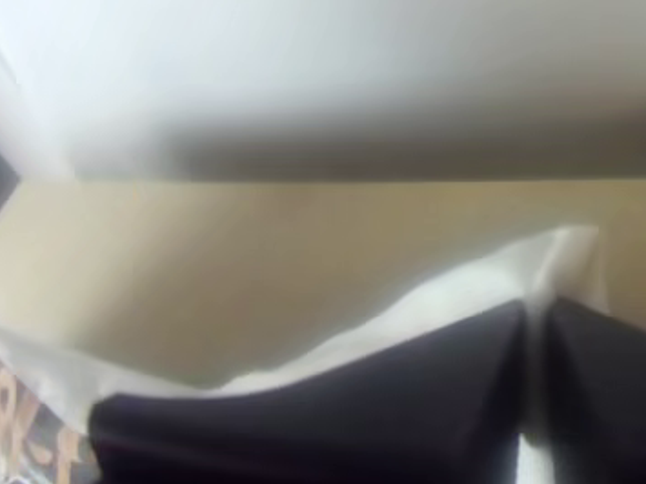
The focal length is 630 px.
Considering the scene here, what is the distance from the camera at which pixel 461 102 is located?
592mm

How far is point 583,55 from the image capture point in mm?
472

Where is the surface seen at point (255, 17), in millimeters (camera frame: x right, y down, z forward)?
(-82, -233, 644)

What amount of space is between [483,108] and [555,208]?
27.1 centimetres

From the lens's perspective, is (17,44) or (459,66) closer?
(459,66)

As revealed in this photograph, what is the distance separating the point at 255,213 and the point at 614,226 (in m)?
0.28

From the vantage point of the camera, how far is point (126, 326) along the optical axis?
0.49 m

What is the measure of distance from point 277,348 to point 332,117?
1.280 feet

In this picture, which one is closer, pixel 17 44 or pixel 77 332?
pixel 77 332

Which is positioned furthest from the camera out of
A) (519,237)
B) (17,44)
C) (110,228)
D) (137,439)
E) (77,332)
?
(17,44)

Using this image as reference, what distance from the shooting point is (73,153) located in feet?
4.20

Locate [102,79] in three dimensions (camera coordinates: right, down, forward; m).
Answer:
(-0.367, -0.237, 0.939)

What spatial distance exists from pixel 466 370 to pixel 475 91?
1.792 ft

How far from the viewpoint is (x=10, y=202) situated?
33.39 inches

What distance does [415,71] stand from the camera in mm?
589

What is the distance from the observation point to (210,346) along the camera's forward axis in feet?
1.38

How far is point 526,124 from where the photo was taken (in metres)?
0.57

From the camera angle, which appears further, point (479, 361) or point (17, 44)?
point (17, 44)

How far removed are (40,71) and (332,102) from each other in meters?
0.68

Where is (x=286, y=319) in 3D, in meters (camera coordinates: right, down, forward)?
(-0.025, 0.049, 0.398)

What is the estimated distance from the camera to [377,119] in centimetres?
67.6

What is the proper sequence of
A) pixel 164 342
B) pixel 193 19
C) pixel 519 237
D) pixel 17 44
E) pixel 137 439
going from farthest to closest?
pixel 17 44
pixel 193 19
pixel 164 342
pixel 519 237
pixel 137 439

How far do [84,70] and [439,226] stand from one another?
787 mm
